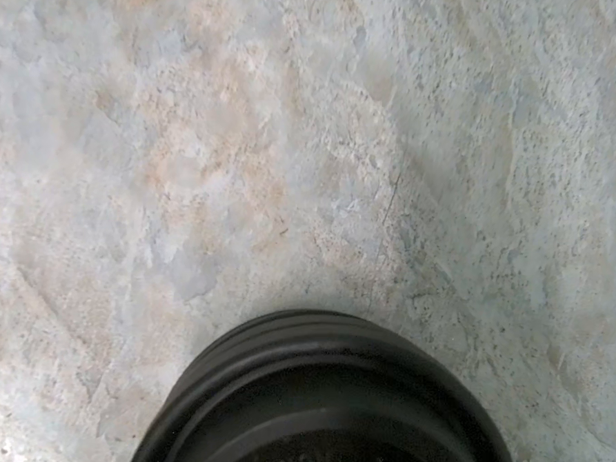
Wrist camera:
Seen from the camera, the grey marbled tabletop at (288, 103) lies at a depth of 0.150 m.
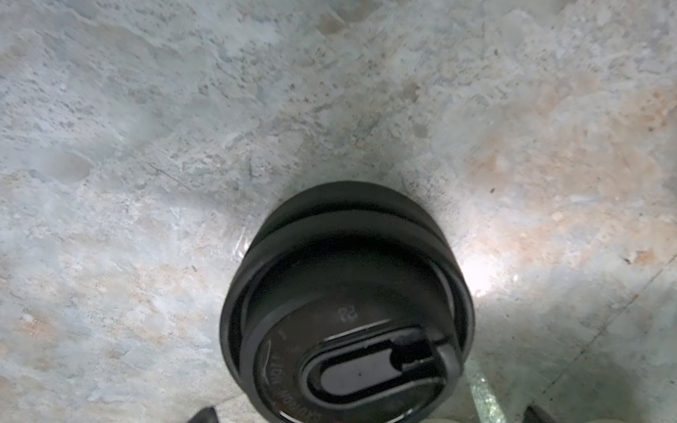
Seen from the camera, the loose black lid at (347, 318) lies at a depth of 0.106 m.
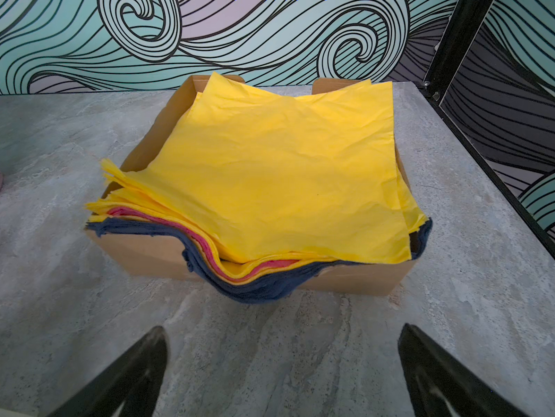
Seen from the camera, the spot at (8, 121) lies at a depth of 0.328 m.
